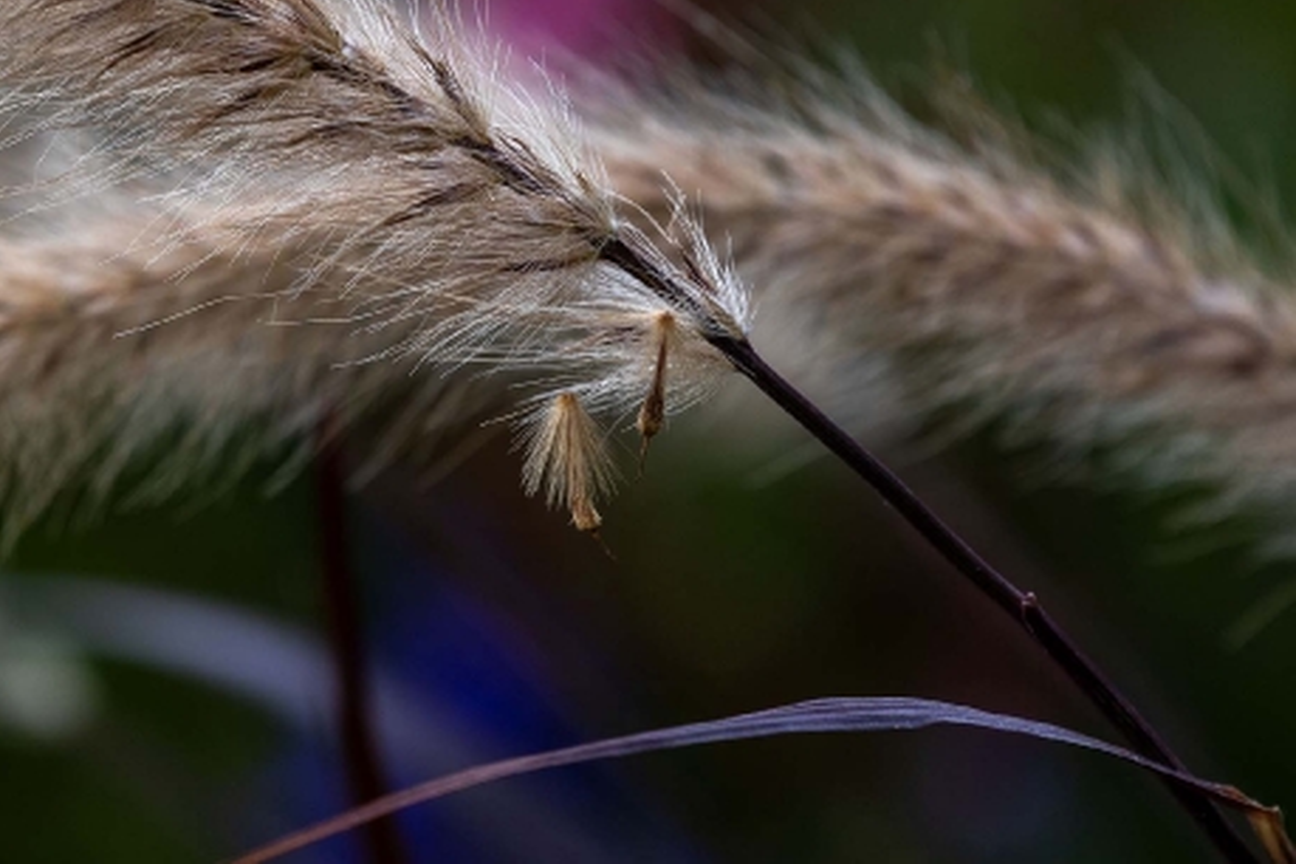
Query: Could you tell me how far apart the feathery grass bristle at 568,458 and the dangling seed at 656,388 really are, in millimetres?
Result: 10
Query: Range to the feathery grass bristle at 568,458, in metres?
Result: 0.251
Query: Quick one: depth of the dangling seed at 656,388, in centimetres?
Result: 24.9
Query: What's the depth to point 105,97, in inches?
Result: 10.4
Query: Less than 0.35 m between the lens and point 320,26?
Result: Yes.
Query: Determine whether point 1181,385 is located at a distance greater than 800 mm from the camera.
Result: No.
